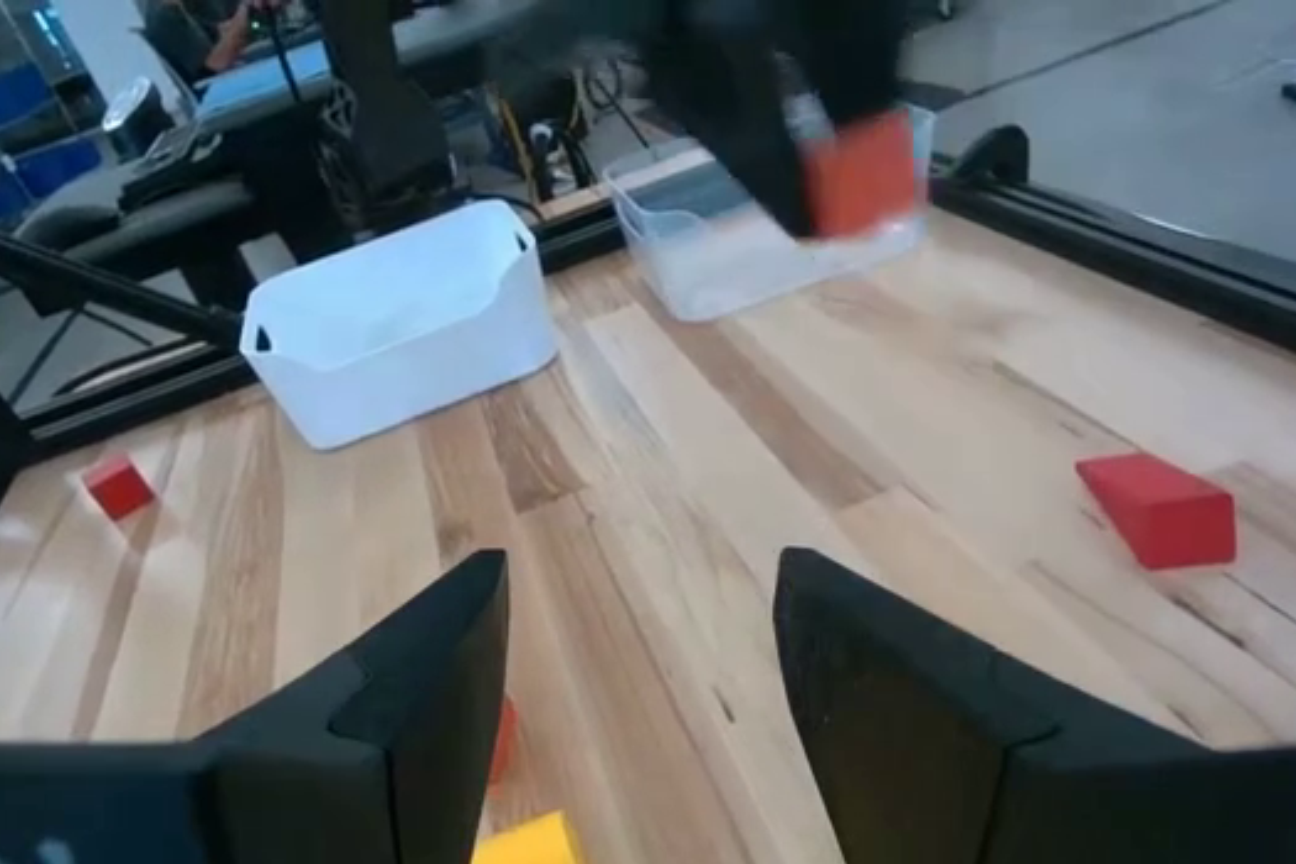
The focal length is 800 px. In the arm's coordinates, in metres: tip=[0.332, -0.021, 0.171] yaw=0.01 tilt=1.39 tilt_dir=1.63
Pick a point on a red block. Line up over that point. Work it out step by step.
Red block: at (1168, 509)
Where the gripper would land: below the picture
Gap right in the picture ≈ 0.177 m
Gap up in the picture ≈ 0.153 m
Picture right, in the arm's axes = (cos(yaw), sin(yaw)) = (cos(0.01), sin(0.01)) = (1.000, 0.010)
Picture up, in the arm's axes = (-sin(yaw), cos(yaw)) = (-0.010, 1.000)
Move = gap right × picture right + gap up × picture up = 0.177 × (1.000, 0.010) + 0.153 × (-0.010, 1.000) = (0.175, 0.155) m
Goal = tip + move = (0.332, -0.021) + (0.175, 0.155) = (0.507, 0.134) m
Length of the move = √(0.175² + 0.155²) = 0.234 m
Already lined up (within 0.02 m)? 0.234 ≥ 0.02, so no
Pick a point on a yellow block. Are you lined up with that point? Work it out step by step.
Yellow block: at (544, 850)
Where the gripper would land: below the picture
Gap right in the picture ≈ -0.059 m
Gap up in the picture ≈ 0.061 m
Picture right, in the arm's axes = (cos(yaw), sin(yaw)) = (cos(0.01), sin(0.01)) = (1.000, 0.010)
Picture up, in the arm's axes = (-sin(yaw), cos(yaw)) = (-0.010, 1.000)
Move = gap right × picture right + gap up × picture up = -0.059 × (1.000, 0.010) + 0.061 × (-0.010, 1.000) = (-0.060, 0.060) m
Goal = tip + move = (0.332, -0.021) + (-0.060, 0.060) = (0.272, 0.039) m
Length of the move = √((-0.060)² + 0.060²) = 0.085 m
Lined up (within 0.02 m)? 0.085 ≥ 0.02, so no
